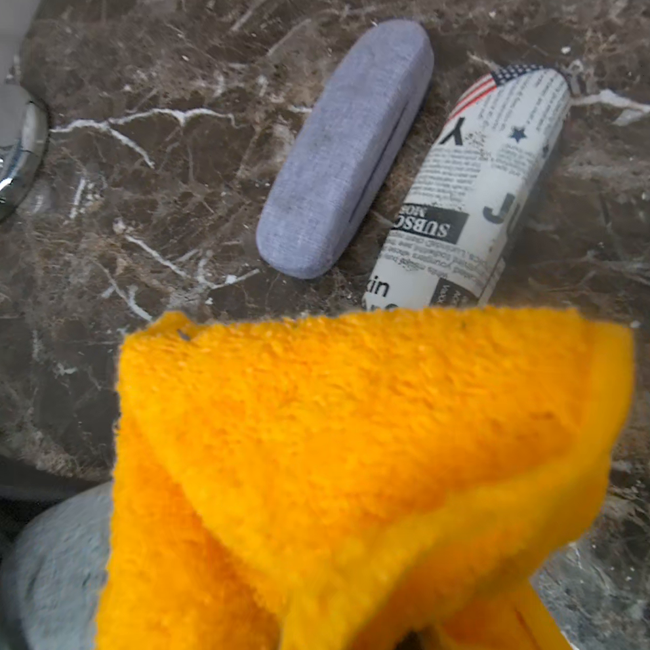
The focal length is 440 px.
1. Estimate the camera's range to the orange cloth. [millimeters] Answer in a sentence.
Relative to the camera, the orange cloth sits at a depth of 75 millimeters.
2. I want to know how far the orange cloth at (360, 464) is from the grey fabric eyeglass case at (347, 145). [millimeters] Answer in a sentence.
Measured in 3D, the distance from the orange cloth at (360, 464) to the grey fabric eyeglass case at (347, 145) is 222 millimeters.
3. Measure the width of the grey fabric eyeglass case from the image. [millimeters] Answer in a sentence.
From the image, the width of the grey fabric eyeglass case is estimated at 60 millimeters.
